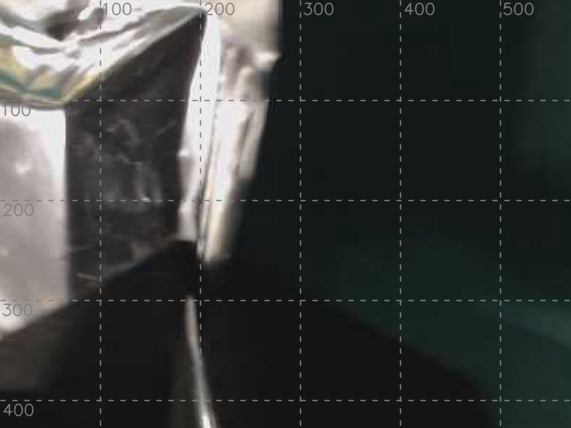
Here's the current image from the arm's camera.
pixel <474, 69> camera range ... 12.5 cm.
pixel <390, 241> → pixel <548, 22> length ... 4.0 cm.
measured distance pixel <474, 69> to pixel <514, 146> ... 1.1 cm.
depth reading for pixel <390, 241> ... 14.1 cm.
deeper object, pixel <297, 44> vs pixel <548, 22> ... Pixel <297, 44>.
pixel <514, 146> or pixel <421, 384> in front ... Pixel <421, 384>.
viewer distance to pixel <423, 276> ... 13.9 cm.
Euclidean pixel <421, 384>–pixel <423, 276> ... 4.7 cm.
